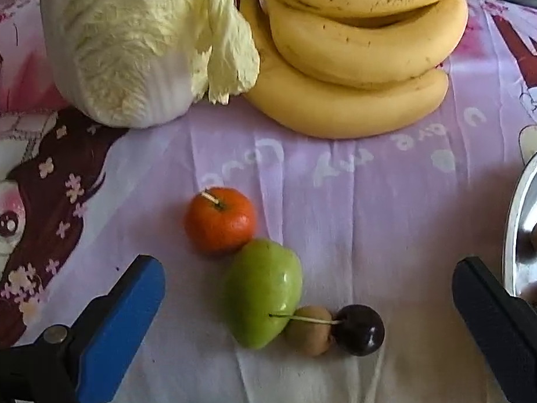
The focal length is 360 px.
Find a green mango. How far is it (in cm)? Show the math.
Position in the image: (264, 277)
Endpoints: (224, 279), (294, 310)
Span in pixels = √((294 − 224)² + (310 − 279)²) = 77 px
Physical span ≈ 3.6 cm
Depth = focal length × physical span / span in pixels = 360 × 3.6 / 77 = 16.8 cm
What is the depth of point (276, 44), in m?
0.20
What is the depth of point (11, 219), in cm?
17.5
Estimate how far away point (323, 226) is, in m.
0.20
